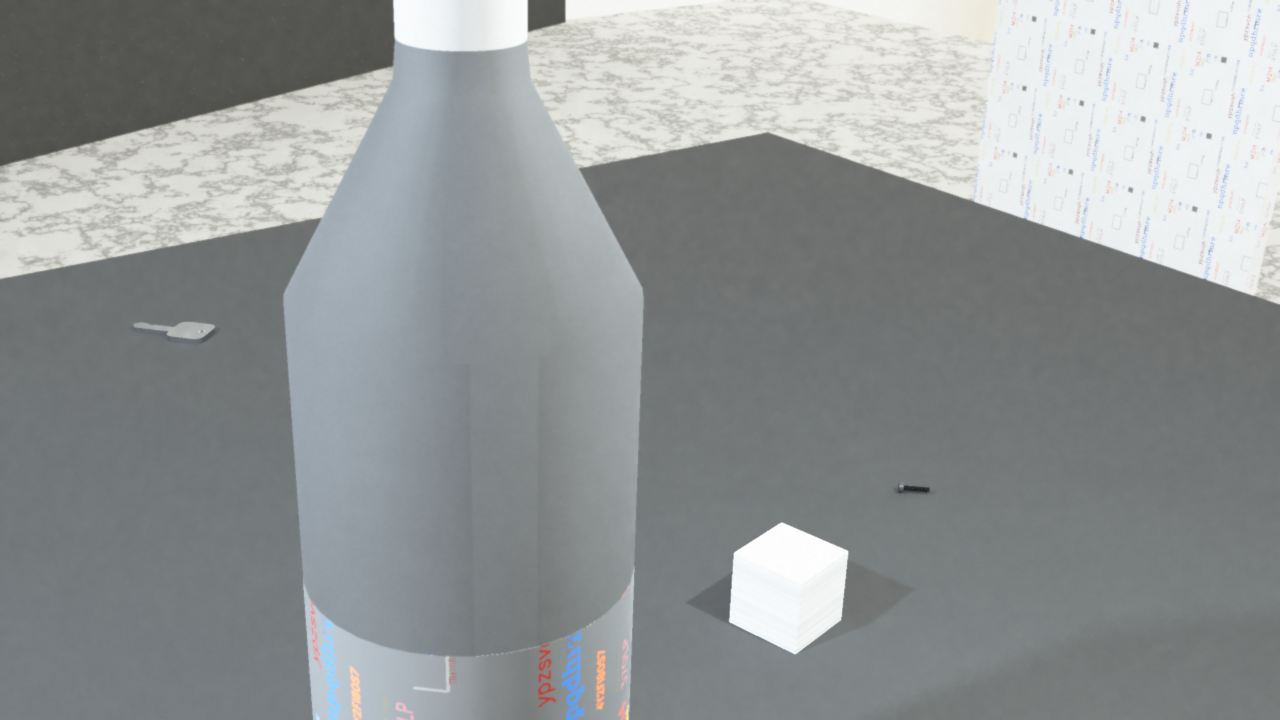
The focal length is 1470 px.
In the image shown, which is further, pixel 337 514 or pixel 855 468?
pixel 855 468

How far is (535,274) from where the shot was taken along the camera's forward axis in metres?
0.329

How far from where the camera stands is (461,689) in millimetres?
358

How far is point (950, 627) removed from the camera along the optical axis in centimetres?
64.6

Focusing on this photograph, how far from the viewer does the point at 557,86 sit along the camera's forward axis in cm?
496.9

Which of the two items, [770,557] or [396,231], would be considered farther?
[770,557]

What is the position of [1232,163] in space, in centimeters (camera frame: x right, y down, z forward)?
(83.6, -27.7, 207.2)

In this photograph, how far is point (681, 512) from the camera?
730 millimetres

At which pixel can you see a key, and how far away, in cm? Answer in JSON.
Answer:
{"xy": [180, 331], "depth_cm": 90.5}

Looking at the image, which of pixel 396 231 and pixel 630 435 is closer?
pixel 396 231

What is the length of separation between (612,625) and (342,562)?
72 mm

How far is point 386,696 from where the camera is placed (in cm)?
36.3

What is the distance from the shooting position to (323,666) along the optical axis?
0.376m

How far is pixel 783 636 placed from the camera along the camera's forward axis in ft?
2.051

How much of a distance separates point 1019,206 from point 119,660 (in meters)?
1.998

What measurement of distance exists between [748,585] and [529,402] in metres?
0.319

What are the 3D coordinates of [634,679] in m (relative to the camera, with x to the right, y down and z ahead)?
(-0.002, 0.131, 0.604)

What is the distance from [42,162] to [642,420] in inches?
142.16
